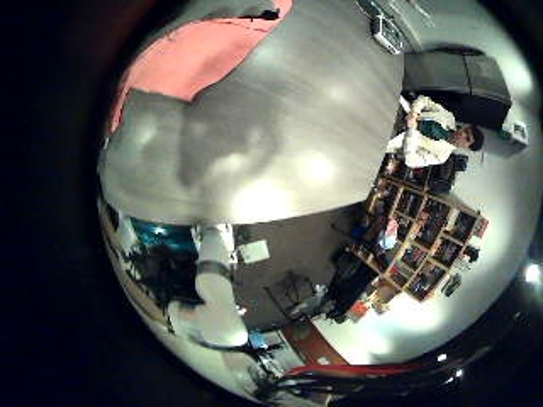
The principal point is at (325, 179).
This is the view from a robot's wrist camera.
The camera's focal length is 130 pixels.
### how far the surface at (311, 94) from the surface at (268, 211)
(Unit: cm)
It's about 31.1 cm.

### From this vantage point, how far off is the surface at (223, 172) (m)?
Roughly 0.219 m from the viewpoint.

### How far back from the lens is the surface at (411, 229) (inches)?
About 58.9 in from the camera.

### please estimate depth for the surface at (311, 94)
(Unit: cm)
I'd say 27.4 cm.

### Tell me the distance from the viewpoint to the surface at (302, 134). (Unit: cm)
29.7 cm.

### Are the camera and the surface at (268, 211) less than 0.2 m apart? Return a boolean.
false

